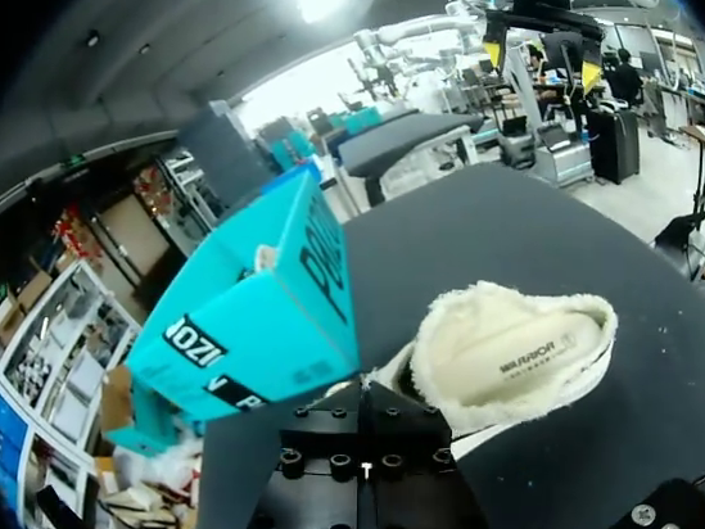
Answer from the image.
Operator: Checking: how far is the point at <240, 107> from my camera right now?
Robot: 4.12 m
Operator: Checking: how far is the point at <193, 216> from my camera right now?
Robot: 3.22 m
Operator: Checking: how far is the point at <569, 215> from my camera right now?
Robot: 0.31 m
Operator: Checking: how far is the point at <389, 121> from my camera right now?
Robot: 2.22 m
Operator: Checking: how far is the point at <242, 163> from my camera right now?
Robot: 1.47 m
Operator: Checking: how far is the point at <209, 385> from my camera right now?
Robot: 0.28 m
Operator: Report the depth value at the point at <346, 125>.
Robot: 2.44 m
